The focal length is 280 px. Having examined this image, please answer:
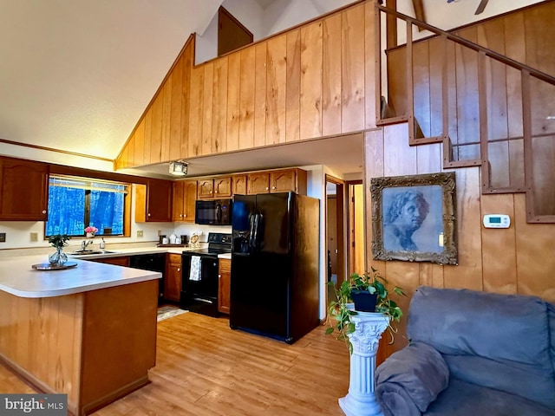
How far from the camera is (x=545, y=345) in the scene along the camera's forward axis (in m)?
1.53

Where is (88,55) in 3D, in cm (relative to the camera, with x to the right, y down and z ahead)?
(-216, -175, 324)

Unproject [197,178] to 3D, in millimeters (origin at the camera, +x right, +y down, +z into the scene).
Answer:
(-1385, -502, 4883)

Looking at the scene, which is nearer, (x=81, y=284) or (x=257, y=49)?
(x=81, y=284)

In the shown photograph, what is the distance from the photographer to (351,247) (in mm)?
4809

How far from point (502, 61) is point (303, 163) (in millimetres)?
2385

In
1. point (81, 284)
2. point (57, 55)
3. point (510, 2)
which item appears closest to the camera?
point (81, 284)

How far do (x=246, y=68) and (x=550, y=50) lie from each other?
3.04m

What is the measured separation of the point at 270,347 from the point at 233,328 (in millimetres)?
693

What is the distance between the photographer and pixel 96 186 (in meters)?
4.56

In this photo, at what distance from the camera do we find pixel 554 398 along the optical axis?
1438 millimetres

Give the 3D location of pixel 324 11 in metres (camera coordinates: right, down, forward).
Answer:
(0.80, -3.33, 4.79)

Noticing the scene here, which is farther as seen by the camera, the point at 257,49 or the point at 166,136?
the point at 166,136

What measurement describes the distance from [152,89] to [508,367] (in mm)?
4737

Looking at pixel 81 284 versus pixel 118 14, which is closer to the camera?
pixel 81 284

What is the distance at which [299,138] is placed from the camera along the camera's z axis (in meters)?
2.85

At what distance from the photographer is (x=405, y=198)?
2.25 metres

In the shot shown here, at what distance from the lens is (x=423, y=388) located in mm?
1404

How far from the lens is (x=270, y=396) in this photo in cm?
222

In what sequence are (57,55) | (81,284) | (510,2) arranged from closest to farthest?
(81,284)
(57,55)
(510,2)

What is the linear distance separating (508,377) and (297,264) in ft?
6.92

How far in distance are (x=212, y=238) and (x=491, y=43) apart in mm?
4546

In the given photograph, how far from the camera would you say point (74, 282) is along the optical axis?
203 cm
